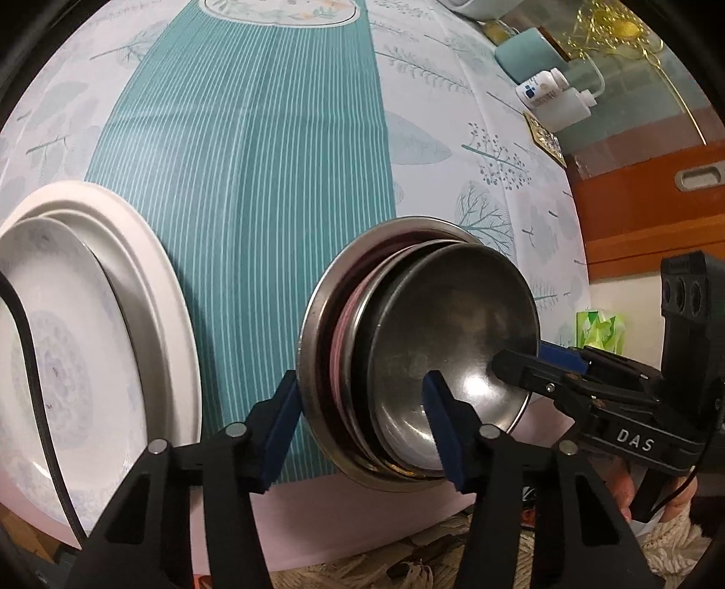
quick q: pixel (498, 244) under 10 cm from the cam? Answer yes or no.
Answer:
No.
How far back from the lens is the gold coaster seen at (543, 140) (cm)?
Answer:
~31.8 cm.
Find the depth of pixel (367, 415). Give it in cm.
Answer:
~9.9 cm.
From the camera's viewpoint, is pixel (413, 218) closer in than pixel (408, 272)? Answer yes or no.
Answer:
No.
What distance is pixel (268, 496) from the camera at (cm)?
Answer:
~14.0 cm.
